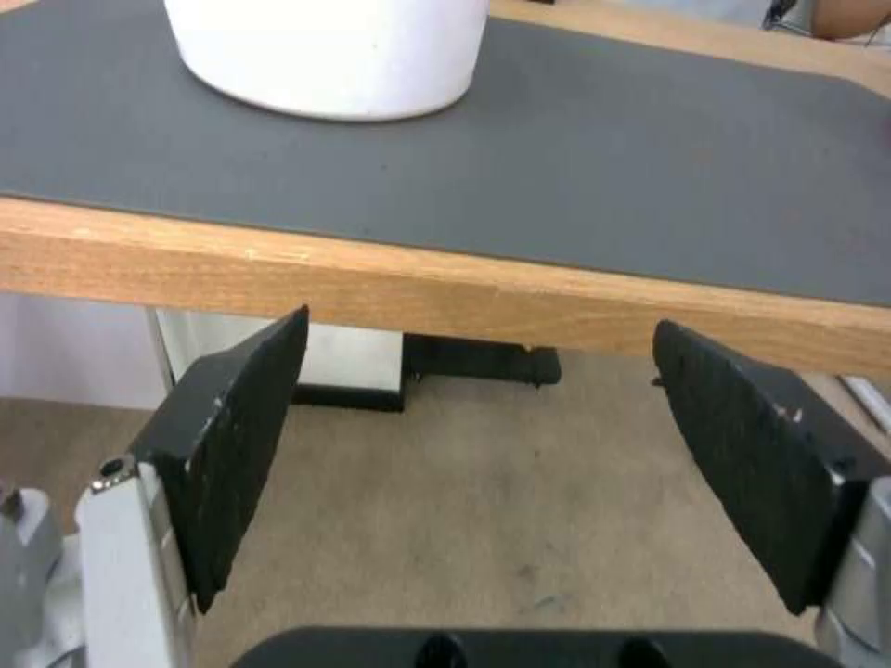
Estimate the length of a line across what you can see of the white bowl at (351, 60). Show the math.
Physical size ≈ 16.4 cm
Edge pixels: (183, 60), (475, 60)
Apparent size = 475 − 183 = 292 px
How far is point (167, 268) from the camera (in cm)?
16.3
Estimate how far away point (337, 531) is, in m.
0.930
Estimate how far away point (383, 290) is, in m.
0.171
